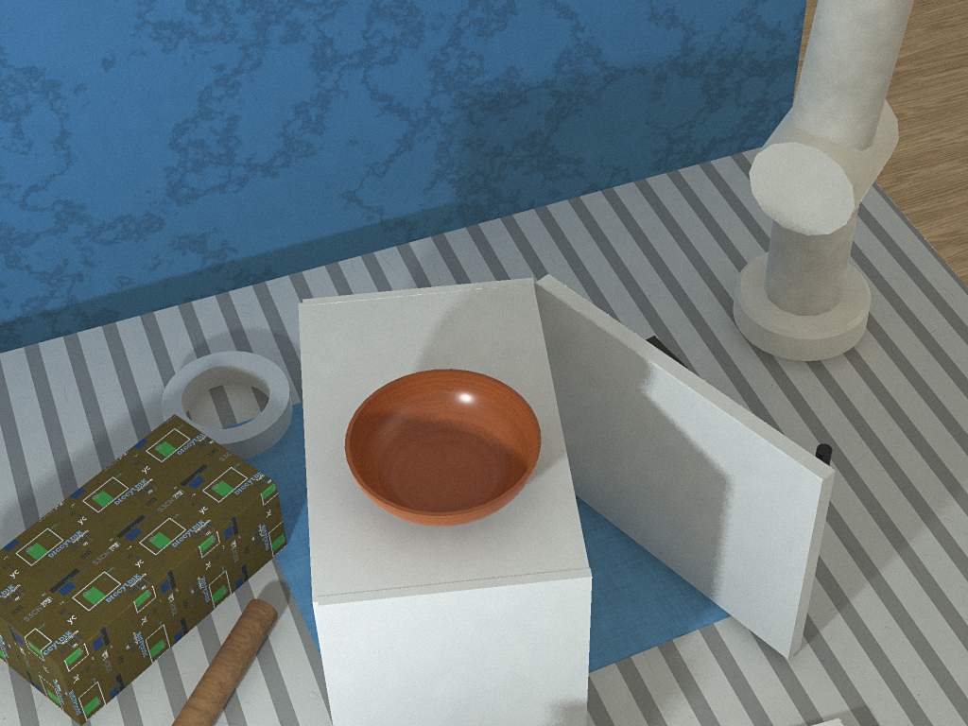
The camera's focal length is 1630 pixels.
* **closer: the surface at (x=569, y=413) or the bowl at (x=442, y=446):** the bowl at (x=442, y=446)
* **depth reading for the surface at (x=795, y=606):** 118.4 cm
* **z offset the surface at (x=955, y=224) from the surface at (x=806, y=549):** 156.8 cm
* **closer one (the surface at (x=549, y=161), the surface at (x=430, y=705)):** the surface at (x=430, y=705)
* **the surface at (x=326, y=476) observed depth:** 109.3 cm
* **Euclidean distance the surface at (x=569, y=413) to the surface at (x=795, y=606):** 23.2 cm
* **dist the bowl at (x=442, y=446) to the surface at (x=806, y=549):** 26.4 cm
